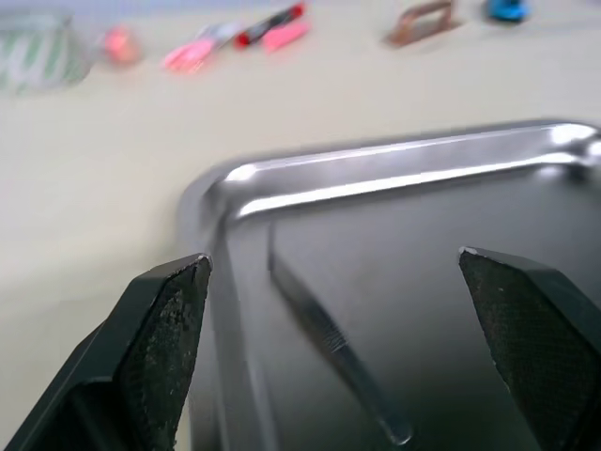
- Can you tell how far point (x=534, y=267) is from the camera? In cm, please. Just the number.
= 7.7
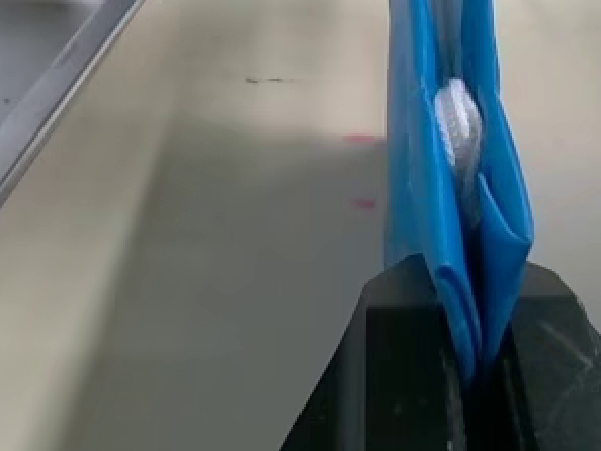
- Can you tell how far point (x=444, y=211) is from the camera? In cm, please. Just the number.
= 8.0
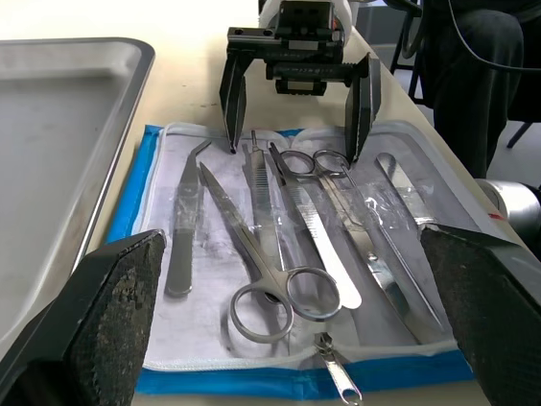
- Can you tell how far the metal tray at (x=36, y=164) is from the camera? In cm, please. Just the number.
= 23.1
